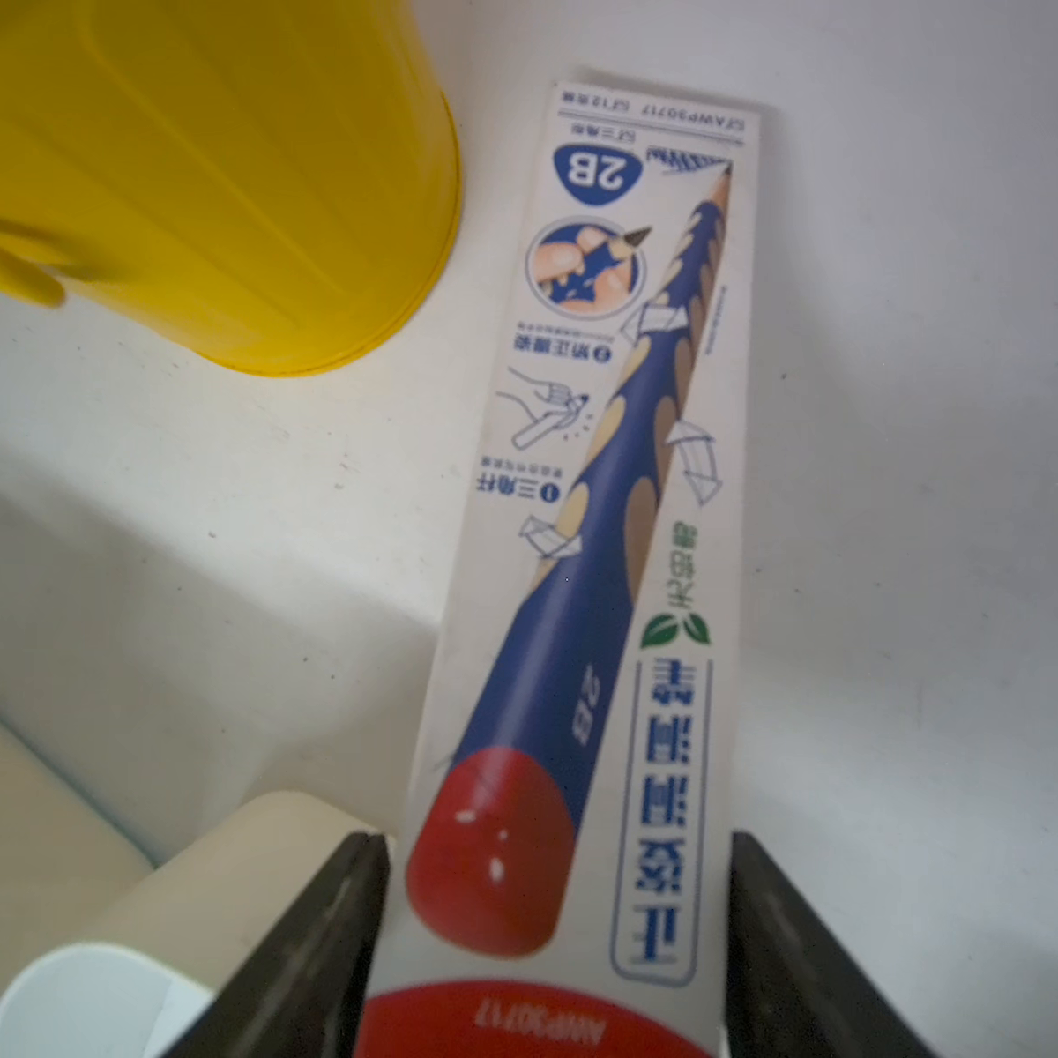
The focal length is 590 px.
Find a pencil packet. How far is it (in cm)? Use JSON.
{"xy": [553, 931], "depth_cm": 7.4}
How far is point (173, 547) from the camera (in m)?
0.154
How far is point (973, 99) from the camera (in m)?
0.141
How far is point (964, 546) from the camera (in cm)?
14.0
